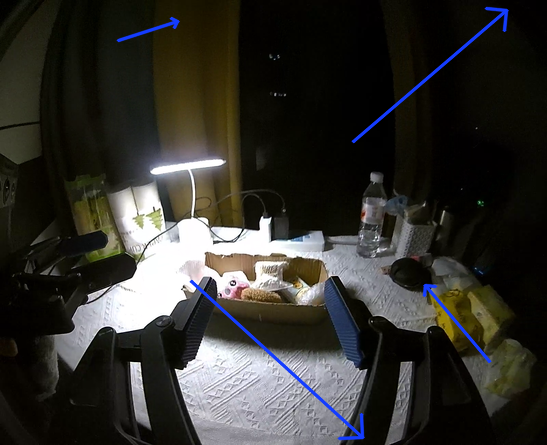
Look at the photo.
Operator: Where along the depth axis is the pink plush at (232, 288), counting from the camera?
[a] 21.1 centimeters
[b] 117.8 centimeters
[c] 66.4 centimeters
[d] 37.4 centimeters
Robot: d
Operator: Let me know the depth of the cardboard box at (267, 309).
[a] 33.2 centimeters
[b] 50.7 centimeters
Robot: a
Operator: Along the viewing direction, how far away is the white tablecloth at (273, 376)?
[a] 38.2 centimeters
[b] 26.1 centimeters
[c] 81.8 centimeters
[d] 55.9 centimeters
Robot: b
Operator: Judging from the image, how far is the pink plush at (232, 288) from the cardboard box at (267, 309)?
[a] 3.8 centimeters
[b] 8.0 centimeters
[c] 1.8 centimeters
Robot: b
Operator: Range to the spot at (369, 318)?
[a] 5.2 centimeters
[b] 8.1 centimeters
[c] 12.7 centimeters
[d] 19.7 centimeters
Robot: b
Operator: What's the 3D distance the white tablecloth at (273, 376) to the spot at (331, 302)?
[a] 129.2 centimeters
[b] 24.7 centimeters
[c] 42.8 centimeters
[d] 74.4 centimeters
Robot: b
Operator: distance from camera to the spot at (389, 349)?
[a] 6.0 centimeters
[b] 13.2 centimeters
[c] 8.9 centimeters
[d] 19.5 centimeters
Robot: a
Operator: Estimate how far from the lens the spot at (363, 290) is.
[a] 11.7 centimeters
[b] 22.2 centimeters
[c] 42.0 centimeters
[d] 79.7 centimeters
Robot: c
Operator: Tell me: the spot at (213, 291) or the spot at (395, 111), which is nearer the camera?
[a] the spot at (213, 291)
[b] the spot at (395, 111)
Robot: a
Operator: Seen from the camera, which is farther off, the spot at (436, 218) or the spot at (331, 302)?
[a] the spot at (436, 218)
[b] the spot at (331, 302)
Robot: a
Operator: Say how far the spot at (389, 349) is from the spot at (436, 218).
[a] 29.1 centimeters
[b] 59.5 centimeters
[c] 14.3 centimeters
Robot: b
